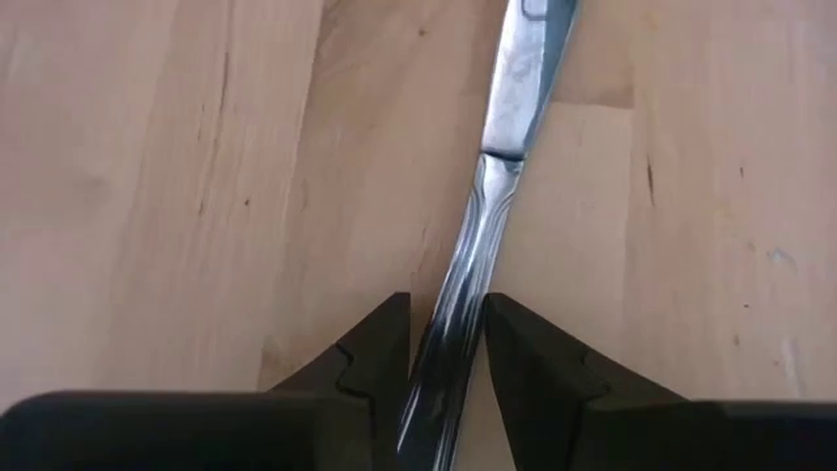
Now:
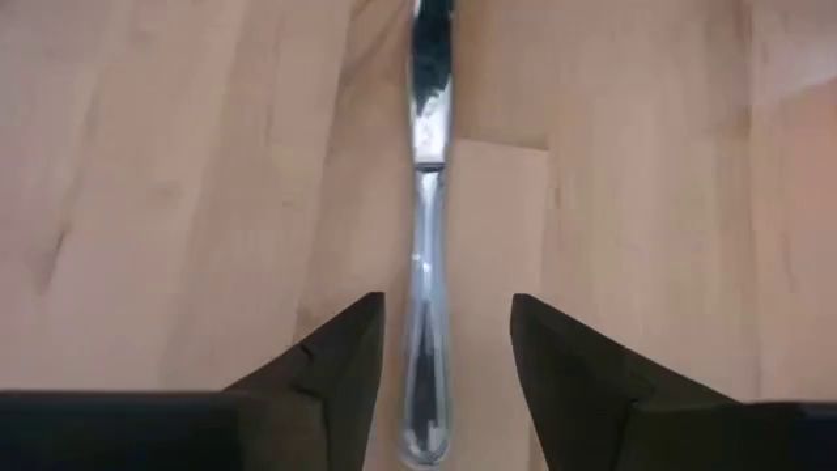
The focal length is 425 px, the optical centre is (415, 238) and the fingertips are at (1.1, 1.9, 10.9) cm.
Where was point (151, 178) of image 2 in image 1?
[71, 168]
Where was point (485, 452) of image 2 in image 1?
out of view
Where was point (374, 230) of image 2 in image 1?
[375, 228]
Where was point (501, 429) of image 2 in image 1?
out of view
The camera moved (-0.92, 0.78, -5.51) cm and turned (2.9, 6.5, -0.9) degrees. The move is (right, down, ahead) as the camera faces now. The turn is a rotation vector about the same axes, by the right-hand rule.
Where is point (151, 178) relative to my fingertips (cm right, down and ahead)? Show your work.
Match in image 1: (71, 168)
Lens distortion: small
Corrected for the turn = (71, 168) rotated by (-2.9, -6.5, 0.9) degrees = (-13, 177)
Shift in x = -13 − 151 = -164 px
Pixels from centre = -13 − 415 = -428 px
Depth = (focal length × move right − pixels from centre × move ahead) ÷ shift = (425 × (-0.92) − (-428) × (-5.51)) ÷ (-164) = (-391 − 2358.28) ÷ (-164) = -2749.28 ÷ (-164) = 16.8 cm
Right of the camera ≈ -10.6 cm
Down from the camera ≈ -2.4 cm
From the fingertips = (right, down, depth) − fingertips = (-10.6, -2.4, 16.8) − (1.1, 1.9, 10.9) = (-11.7, -4.3, 5.9) cm
Would the fingertips close on that exact spot? no
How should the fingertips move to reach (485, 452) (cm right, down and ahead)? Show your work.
Match in image 1: out of view, so can't triangulate
Depth by eye ≈ 15.5 cm
Right of the camera = (x − centre x) × depth ÷ focal length = (485 − 415) × 15.5 ÷ 425 = 2.6 cm
Down from the camera = (y − centre y) × depth ÷ focal length = (452 − 238) × 15.5 ÷ 425 = 7.8 cm
From the fingertips = (right, down, depth) − fingertips = (2.6, 7.8, 15.5) − (1.1, 1.9, 10.9) = (1.5, 5.9, 4.6) cm
Would the fingertips close on that exact spot? no
